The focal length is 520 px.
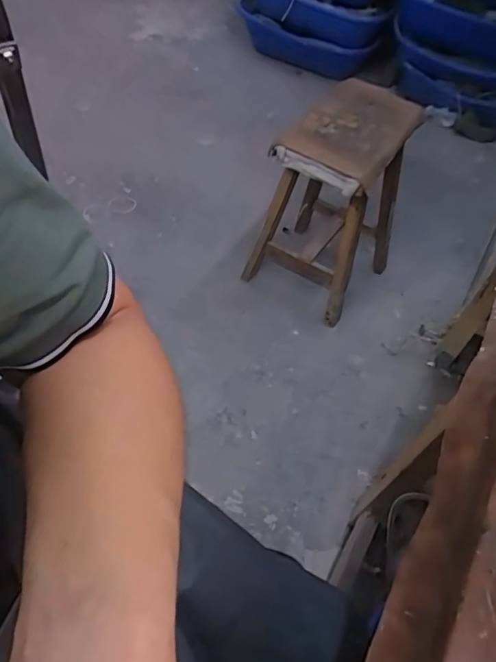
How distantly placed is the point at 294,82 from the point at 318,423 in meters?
1.555

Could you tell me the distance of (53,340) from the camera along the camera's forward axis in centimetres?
27.0

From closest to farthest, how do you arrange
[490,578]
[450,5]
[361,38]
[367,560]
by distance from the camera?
[490,578], [367,560], [450,5], [361,38]

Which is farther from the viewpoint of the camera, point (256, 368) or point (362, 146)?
point (256, 368)

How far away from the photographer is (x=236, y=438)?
112.8cm

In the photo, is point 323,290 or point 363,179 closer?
point 363,179

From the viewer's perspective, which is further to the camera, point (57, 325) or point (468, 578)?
point (468, 578)

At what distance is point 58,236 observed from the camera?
25.5cm

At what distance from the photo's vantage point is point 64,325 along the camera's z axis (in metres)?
0.268

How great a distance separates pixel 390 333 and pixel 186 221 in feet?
2.228

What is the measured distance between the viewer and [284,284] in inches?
55.56

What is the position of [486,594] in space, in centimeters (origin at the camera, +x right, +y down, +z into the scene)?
(14.7, 16.2, 31.9)

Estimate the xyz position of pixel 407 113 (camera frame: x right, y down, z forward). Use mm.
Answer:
(336, -457, 1088)

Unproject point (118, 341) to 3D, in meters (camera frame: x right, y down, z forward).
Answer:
(-0.073, 0.006, 0.291)

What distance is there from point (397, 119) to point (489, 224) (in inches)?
23.83

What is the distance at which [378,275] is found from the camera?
144.7 centimetres

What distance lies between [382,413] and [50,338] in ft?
3.398

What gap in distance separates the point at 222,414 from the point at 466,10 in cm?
146.4

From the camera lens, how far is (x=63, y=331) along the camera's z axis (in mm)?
269

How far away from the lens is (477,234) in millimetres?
1533

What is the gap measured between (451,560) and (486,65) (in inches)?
69.12

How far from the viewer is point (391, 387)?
49.26 inches

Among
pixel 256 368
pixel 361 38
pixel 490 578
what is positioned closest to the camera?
pixel 490 578
